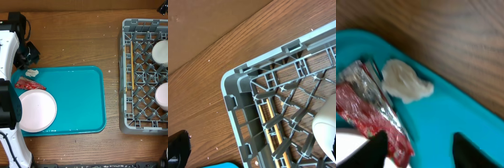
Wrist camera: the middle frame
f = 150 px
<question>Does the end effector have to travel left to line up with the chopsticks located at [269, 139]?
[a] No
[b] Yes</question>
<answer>[a] No</answer>
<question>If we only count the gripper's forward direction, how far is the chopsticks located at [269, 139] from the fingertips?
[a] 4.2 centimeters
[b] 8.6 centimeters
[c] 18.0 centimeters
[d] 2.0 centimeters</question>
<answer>[c] 18.0 centimeters</answer>
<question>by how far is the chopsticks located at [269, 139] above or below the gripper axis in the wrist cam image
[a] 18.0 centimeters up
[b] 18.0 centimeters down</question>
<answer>[b] 18.0 centimeters down</answer>
